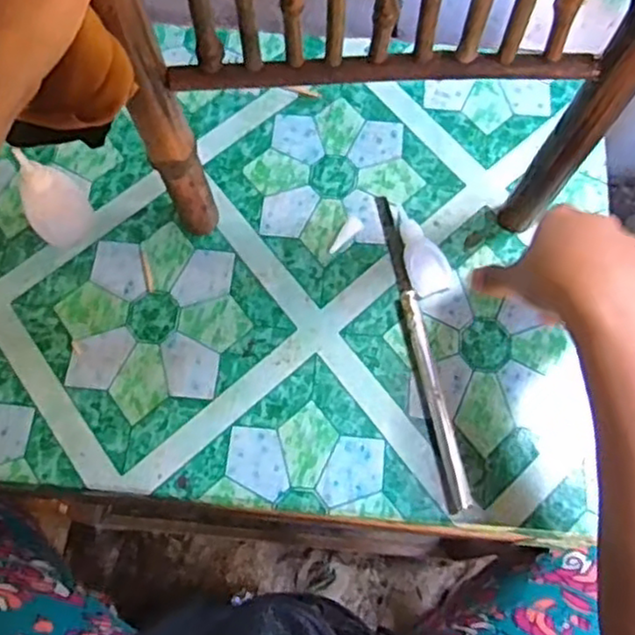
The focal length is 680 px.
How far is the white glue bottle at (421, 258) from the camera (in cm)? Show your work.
Edge pixels: (400, 207), (430, 296)
Physical size across the line of sight ≈ 7.1 cm
Apparent size = sqrt((430 - 400)^2 + (296 - 207)^2) = 94 px
Depth = focal length * physical size / apparent size = 680 * 7.1 / 94 = 51.4 cm
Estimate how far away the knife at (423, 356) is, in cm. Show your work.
Edge pixels: (383, 196), (461, 511)
Physical size across the line of sight ≈ 23.5 cm
Apparent size = sqrt((461 - 383)^2 + (511 - 196)^2) = 325 px
Depth = focal length * physical size / apparent size = 680 * 23.5 / 325 = 49.2 cm
